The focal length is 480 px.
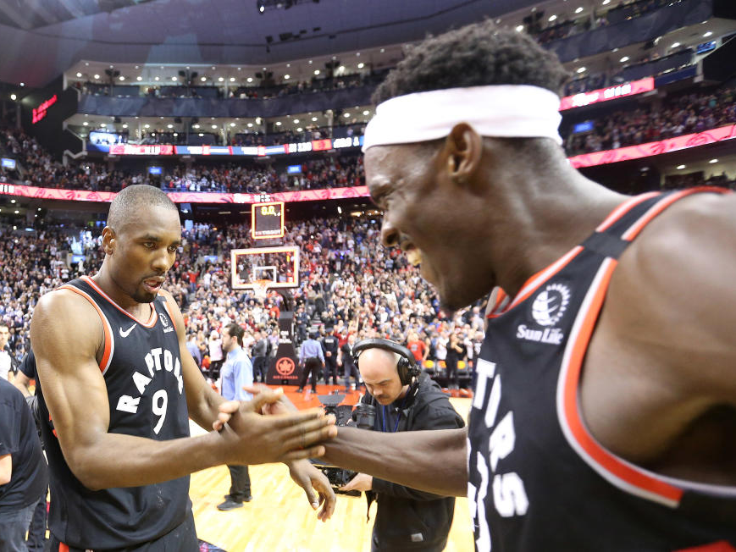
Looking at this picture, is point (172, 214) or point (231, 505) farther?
point (231, 505)

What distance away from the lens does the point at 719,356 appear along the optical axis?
0.68 meters

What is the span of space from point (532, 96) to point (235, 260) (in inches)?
700

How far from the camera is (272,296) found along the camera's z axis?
20692 mm

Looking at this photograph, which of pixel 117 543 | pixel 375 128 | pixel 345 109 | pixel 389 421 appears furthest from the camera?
pixel 345 109

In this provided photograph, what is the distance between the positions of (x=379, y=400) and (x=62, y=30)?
117 feet

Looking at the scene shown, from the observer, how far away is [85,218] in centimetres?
3100

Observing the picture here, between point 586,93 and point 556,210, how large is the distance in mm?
26684

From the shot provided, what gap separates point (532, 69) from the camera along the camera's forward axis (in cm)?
114

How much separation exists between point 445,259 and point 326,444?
89 cm

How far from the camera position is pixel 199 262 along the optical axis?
27.1 meters

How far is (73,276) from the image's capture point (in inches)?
1011

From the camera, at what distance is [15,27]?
91.2 ft

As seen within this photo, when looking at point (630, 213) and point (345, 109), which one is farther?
point (345, 109)

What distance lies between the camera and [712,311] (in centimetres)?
68

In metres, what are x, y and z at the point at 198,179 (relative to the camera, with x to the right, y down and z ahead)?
(-11.16, -6.39, 31.81)

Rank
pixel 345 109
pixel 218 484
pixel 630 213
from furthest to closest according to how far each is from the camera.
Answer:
pixel 345 109, pixel 218 484, pixel 630 213

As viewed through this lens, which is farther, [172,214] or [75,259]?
[75,259]

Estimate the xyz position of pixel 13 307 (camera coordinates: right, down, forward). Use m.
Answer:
(-14.37, 1.29, 19.59)

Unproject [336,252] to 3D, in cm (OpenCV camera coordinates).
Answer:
(-167, -123, 2564)

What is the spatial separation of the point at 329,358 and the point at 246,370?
7497 mm

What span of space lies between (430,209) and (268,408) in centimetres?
123

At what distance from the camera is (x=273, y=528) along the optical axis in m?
5.39
